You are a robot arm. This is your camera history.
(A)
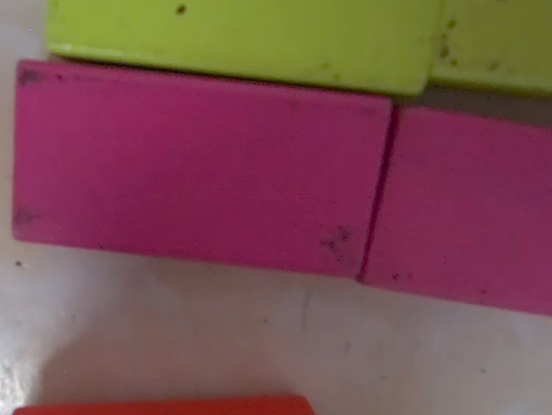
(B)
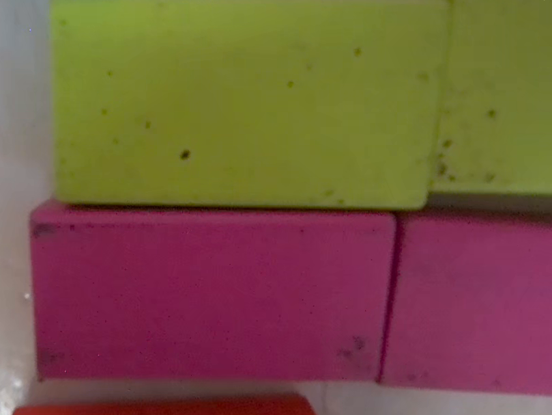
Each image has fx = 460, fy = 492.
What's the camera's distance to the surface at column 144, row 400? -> Close to 92 mm.
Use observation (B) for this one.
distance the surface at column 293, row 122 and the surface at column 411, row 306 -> I'd say 36 mm.
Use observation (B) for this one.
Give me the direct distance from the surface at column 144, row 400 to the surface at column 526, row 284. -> approx 72 mm
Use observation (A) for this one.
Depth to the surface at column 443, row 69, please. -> About 82 mm.
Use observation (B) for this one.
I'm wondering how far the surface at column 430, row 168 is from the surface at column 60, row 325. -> Straight line: 65 mm.
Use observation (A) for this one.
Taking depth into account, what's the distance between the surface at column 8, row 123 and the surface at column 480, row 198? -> 84 mm or so.
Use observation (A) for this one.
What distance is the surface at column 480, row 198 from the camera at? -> It's 88 mm away.
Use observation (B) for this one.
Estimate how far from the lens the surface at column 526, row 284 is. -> Around 91 mm.
